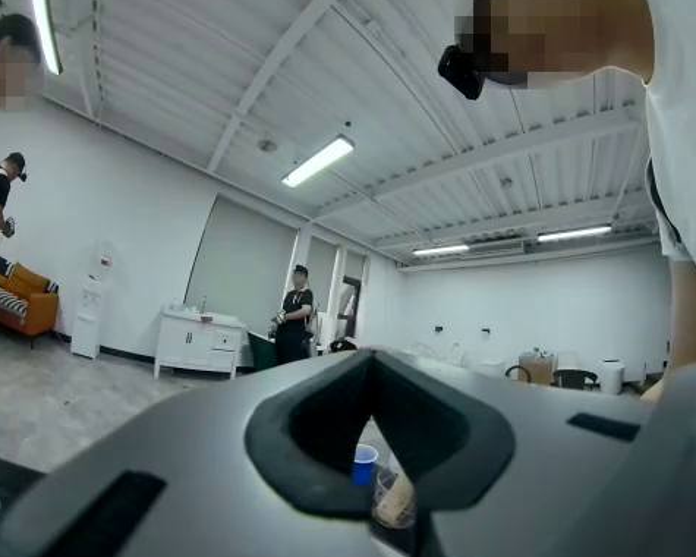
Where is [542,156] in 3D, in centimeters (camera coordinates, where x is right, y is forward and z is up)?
(207.3, 160.9, 125.4)

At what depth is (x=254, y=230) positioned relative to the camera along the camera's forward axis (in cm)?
351.8

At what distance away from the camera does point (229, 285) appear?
3278 millimetres

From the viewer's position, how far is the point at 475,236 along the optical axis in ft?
12.598

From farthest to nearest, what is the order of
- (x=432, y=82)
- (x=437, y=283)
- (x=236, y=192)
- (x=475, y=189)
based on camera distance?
(x=437, y=283), (x=236, y=192), (x=475, y=189), (x=432, y=82)

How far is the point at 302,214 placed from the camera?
12.120 feet

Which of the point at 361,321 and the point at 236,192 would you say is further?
the point at 361,321

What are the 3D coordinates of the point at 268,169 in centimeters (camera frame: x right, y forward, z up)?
(-113.6, 279.8, 149.4)

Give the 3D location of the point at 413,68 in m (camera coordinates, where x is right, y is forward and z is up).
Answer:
(0.464, 1.161, 1.557)

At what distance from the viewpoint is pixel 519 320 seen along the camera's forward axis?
3.487 meters

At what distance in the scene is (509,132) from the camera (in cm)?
149.8

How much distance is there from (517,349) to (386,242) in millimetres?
3424

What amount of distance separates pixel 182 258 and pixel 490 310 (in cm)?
529.7

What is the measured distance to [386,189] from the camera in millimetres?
2691

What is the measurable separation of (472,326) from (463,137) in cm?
363.1

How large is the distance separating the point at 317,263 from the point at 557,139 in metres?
4.059

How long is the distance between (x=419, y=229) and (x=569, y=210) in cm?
259.8

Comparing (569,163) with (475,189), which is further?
(475,189)

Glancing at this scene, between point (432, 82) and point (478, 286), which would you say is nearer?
point (432, 82)

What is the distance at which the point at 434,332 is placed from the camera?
4599 mm

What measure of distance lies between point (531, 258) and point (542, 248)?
1.150ft

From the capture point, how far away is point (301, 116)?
1.817m

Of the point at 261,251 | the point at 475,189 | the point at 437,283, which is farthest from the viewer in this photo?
the point at 437,283
